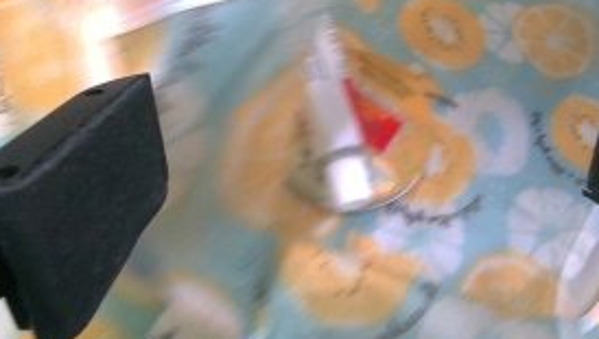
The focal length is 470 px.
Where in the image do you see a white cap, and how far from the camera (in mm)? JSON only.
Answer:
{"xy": [346, 132], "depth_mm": 167}

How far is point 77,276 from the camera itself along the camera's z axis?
73mm

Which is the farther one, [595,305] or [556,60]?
[556,60]

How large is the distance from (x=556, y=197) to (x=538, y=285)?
43 millimetres

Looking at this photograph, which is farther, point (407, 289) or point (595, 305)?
point (595, 305)

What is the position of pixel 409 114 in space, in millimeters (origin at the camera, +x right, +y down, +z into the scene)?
(47, -23, 197)

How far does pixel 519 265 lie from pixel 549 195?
39mm

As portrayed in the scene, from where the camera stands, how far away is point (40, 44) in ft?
0.640

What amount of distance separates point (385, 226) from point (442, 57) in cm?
9.7

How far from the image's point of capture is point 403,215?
205mm

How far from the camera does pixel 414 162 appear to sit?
0.622 feet

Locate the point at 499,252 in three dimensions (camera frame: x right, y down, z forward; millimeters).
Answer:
(88, 37, 204)

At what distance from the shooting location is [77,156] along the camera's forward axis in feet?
0.234

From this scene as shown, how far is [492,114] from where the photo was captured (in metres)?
0.228

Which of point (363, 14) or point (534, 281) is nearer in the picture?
point (534, 281)

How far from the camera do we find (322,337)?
6.08 inches

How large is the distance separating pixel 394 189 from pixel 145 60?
4.00 inches

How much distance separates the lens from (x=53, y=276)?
67mm
